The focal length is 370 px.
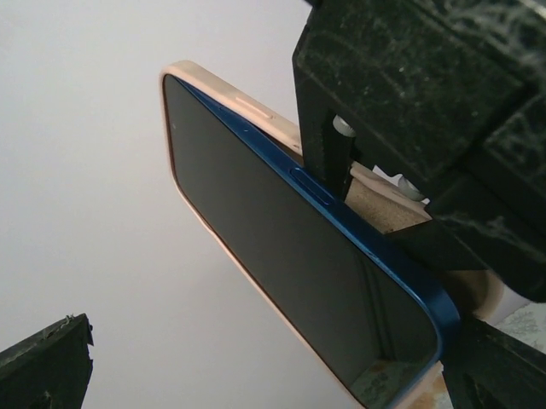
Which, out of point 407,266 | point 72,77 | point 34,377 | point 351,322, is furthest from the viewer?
point 72,77

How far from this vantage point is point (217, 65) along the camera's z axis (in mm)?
409

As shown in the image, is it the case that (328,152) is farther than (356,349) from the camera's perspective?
No

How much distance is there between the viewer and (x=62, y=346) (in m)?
0.080

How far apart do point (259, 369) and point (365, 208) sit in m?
0.435

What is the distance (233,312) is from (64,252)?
0.215m

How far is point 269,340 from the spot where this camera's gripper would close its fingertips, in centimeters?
41.2

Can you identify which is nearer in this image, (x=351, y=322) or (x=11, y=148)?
(x=351, y=322)

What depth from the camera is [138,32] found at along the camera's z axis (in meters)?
0.390

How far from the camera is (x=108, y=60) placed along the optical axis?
1.282 feet

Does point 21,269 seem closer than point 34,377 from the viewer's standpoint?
No

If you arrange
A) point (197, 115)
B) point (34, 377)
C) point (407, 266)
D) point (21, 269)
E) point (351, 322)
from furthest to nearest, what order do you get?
1. point (21, 269)
2. point (197, 115)
3. point (351, 322)
4. point (407, 266)
5. point (34, 377)

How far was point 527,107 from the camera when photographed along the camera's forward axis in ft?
0.114

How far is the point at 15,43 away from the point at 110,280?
27.9 centimetres

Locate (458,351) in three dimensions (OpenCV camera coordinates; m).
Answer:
(0.043, 0.034, 0.088)

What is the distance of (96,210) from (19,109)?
0.441ft

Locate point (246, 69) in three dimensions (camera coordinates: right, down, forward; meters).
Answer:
(-0.031, -0.153, 0.415)

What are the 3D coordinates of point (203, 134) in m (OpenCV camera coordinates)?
(-0.027, -0.028, 0.144)

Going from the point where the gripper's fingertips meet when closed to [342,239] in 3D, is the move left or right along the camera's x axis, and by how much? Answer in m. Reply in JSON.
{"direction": "right", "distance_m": 0.021}

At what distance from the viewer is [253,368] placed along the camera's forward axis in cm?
48.5

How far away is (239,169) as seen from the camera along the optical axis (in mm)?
132

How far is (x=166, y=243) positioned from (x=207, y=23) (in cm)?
25.4

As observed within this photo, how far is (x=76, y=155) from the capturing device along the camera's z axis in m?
0.404

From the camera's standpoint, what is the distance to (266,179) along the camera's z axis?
119 mm

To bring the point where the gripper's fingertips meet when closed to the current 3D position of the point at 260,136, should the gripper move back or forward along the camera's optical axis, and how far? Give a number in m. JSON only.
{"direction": "forward", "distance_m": 0.027}

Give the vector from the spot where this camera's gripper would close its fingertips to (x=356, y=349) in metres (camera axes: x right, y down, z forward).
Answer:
(0.029, 0.012, 0.024)

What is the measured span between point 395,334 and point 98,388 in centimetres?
48.2
